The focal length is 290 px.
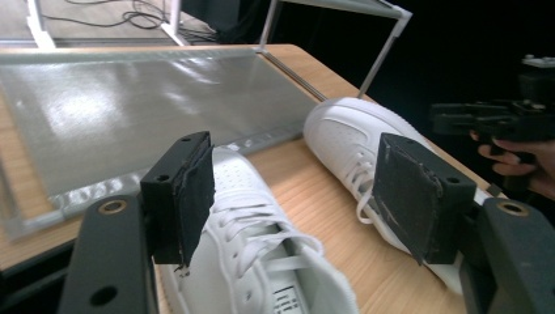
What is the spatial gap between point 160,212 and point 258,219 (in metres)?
0.13

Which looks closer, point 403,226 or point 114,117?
point 403,226

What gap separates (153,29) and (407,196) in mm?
2279

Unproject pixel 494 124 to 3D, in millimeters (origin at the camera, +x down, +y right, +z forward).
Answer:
(-39, 258, 336)

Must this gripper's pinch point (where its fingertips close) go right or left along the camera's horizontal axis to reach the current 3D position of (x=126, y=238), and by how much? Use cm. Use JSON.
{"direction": "left", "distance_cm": 4.2}

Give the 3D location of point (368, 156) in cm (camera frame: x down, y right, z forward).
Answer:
(-0.1, 10.6, 33.0)

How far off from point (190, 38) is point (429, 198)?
2230 millimetres

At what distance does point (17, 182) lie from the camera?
24.5 cm

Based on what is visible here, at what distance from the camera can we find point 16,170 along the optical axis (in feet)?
0.83

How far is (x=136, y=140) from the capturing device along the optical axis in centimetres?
32.4

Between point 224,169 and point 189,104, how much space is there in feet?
0.62

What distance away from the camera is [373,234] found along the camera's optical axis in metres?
0.34

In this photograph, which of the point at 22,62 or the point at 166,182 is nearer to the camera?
the point at 166,182

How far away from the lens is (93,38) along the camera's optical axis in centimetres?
163.8

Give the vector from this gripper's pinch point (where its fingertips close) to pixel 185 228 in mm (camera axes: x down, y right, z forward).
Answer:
(12, -35, -34)

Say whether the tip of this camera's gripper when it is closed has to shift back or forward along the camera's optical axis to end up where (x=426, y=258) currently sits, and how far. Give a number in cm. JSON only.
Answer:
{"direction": "back", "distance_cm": 3.4}

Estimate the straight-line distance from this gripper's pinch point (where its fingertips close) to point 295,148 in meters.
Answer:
0.30

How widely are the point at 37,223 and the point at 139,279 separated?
237mm

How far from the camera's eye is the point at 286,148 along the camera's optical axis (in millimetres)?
410

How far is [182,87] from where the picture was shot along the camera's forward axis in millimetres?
432

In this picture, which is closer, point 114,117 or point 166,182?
point 166,182

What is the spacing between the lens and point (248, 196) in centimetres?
22.8

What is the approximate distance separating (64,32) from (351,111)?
189.8 centimetres

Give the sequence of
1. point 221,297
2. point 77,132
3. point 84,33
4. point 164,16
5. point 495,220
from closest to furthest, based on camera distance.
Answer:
point 495,220 → point 221,297 → point 77,132 → point 84,33 → point 164,16

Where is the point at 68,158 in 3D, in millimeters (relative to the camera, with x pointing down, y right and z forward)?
(2, -206, 278)

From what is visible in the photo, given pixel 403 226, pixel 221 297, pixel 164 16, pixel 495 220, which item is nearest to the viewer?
pixel 495 220

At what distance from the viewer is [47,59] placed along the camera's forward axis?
0.38m
